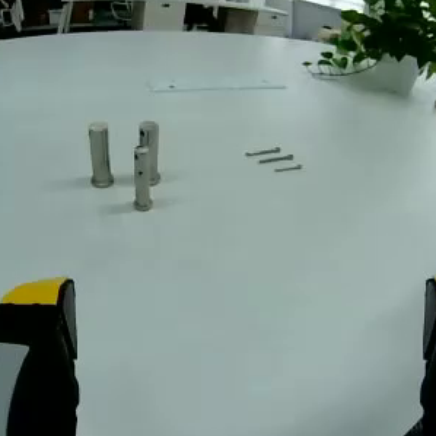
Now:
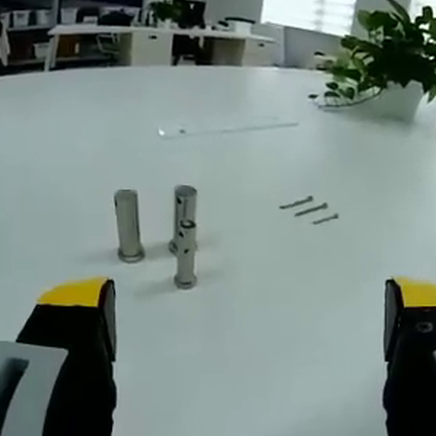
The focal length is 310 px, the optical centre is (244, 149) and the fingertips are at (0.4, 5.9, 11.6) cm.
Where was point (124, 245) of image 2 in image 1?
[96, 174]
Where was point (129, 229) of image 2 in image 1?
[100, 160]
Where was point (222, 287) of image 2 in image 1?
[175, 213]
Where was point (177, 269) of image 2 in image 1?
[135, 192]
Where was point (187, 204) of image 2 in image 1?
[150, 137]
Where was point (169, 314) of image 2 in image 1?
[123, 230]
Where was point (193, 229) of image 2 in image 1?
[150, 156]
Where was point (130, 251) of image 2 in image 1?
[101, 178]
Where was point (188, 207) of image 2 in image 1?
[151, 139]
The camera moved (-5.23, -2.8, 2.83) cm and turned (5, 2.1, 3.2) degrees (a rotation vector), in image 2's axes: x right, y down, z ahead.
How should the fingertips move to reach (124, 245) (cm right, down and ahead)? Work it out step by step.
Same point in image 1: (96, 174)
Lens distortion: too large to triangulate
Depth by eye ≈ 24.4 cm
Right of the camera ≈ -10.4 cm
Down from the camera ≈ 8.3 cm
From the fingertips = (right, down, depth) − fingertips = (-10.4, 8.3, 24.4) − (0.4, 5.9, 11.6) = (-10.8, 2.4, 12.8) cm
If I closed now, would that point be between the fingertips? no
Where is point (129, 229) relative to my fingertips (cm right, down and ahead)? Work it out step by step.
Same point in image 1: (100, 160)
Lens distortion: too large to triangulate
Depth by eye ≈ 23.7 cm
Right of the camera ≈ -9.5 cm
Down from the camera ≈ 6.7 cm
From the fingertips = (right, down, depth) − fingertips = (-9.5, 6.7, 23.7) − (0.4, 5.9, 11.6) = (-9.9, 0.8, 12.1) cm
If I closed now, would that point be between the fingertips? no
